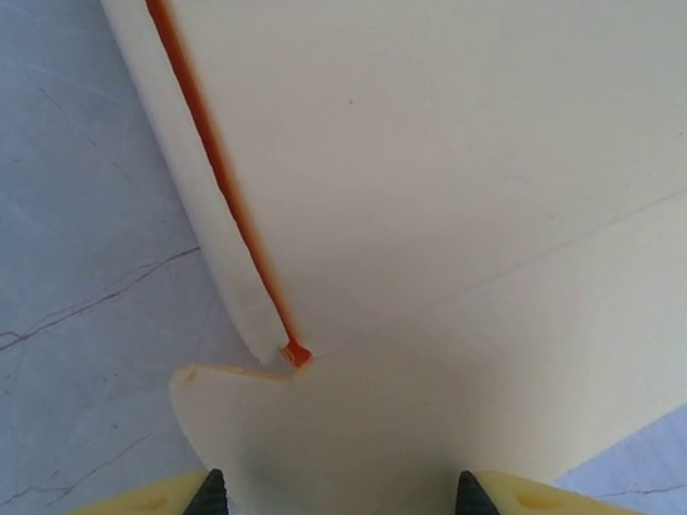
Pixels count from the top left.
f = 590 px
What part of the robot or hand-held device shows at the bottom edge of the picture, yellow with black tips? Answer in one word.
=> Gripper
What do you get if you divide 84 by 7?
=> Dividing 84 by 7 gives 12.
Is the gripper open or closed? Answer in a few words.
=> It is open.
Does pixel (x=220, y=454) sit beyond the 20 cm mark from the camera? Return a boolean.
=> False
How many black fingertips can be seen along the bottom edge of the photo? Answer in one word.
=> Two
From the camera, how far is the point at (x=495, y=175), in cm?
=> 12.5 cm.
